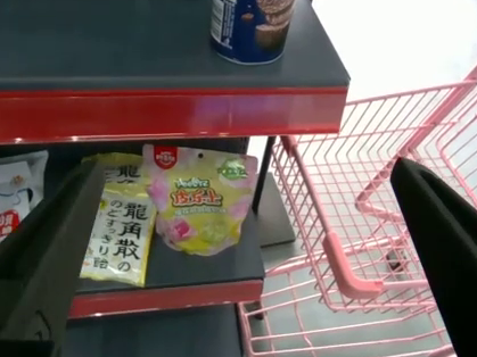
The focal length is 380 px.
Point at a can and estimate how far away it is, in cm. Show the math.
Position in the image: (253, 10)
Edge pixels: (212, 21), (289, 21)
Size in the image = 289 - 212 = 77 px
Real size ~ 5.9 cm
Distance = focal length * real size / size in the image = 380 * 5.9 / 77 = 29.1 cm
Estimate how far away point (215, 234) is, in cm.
61.7
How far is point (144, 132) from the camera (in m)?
0.297
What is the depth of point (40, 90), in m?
0.274
